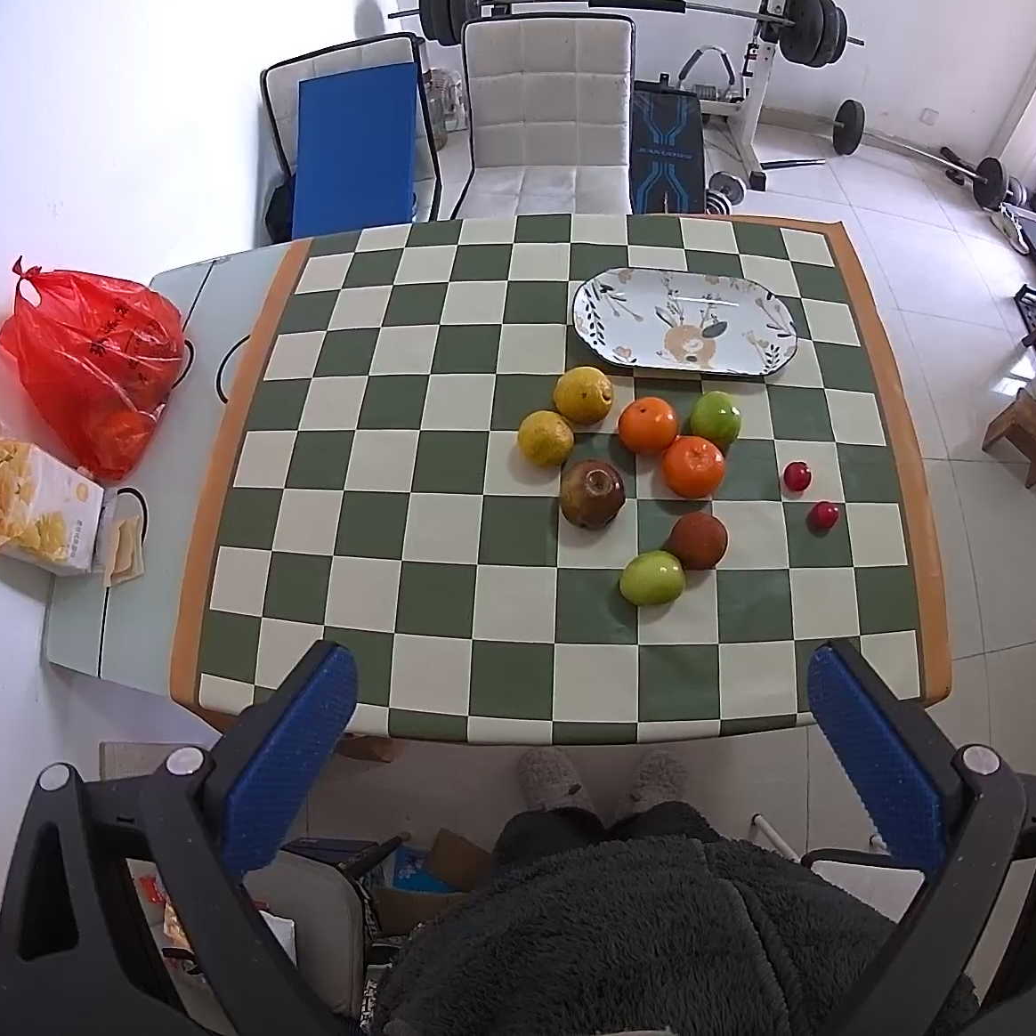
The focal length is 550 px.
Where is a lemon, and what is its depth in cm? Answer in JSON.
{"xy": [543, 435], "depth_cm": 52.5}
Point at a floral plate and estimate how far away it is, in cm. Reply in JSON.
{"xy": [652, 319], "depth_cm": 63.2}
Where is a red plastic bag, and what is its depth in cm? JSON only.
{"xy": [128, 354], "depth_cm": 51.0}
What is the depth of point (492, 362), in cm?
61.3
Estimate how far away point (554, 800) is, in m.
0.95
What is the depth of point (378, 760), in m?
1.04
